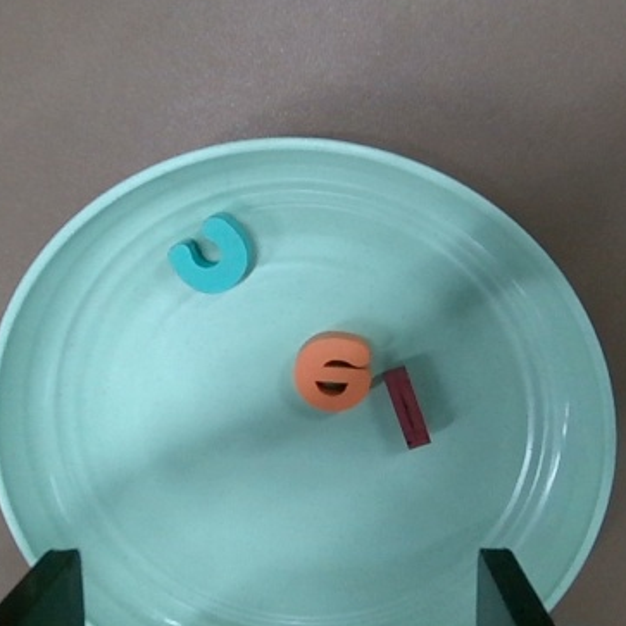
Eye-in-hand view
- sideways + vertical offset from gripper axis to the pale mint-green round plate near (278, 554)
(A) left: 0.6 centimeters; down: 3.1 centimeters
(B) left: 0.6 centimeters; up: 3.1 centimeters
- A
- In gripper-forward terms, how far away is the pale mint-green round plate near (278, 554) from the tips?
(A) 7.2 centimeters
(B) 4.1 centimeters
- A
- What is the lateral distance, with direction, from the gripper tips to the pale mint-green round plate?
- Left: 0.6 centimeters
